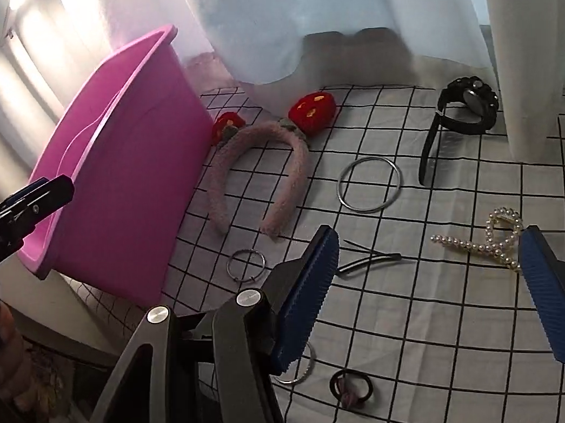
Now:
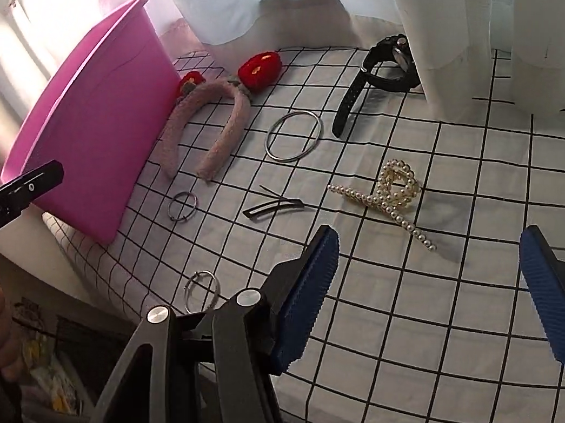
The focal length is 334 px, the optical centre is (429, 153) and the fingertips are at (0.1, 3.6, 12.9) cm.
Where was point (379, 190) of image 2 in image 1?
[486, 237]
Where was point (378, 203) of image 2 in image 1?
[490, 251]
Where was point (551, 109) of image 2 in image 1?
out of view
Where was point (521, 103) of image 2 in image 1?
out of view
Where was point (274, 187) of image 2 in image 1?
[360, 240]
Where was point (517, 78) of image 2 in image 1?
out of view
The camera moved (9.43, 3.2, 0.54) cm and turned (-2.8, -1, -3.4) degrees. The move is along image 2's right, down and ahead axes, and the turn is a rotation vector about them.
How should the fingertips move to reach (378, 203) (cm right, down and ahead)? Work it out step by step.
In image 1: (490, 251)
Lens distortion: small
Without the rotation = (490, 251) rotated by (2.8, 1, 3.4) degrees = (490, 237)
Shift in x = 490 - 378 = 112 px
Pixels from centre = 490 - 429 = 61 px
Depth = (focal length * move right - pixels from centre * move ahead) / shift = (334 * 9.43 - 61 * 0.54) / 112 = (3149.62 - 32.94) / 112 = 3116.68 / 112 = 27.8 cm
Right of the camera = (x - centre x) * depth / focal length = (378 - 429) * 27.8 / 334 = -4.2 cm
Down from the camera = (y - centre y) * depth / focal length = (203 - 153) * 27.8 / 334 = 4.2 cm
From the fingertips = (right, down, depth) - fingertips = (-4.2, 4.2, 27.8) - (0.1, 3.6, 12.9) = (-4.3, 0.6, 14.9) cm
Would the fingertips close on that exact spot? no
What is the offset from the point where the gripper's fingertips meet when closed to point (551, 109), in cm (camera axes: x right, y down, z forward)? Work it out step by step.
In image 1: out of view, so can't triangulate
Depth ≈ 33.2 cm
Right of the camera ≈ 12.8 cm
Down from the camera ≈ -4.6 cm
From the fingertips = (right, down, depth) - fingertips = (12.8, -4.6, 33.2) - (0.1, 3.6, 12.9) = (12.7, -8.2, 20.3) cm
Would the fingertips close on that exact spot? no
